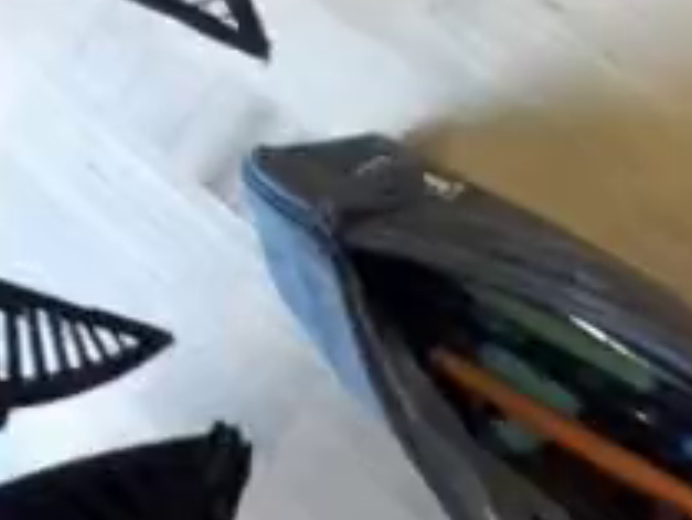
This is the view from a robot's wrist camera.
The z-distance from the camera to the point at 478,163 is 494 mm.
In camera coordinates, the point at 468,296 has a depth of 431 mm.
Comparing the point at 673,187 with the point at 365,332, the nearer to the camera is the point at 365,332.
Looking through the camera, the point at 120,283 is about 550 mm away.
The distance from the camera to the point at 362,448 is 487 mm.
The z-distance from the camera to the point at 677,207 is 457 mm.
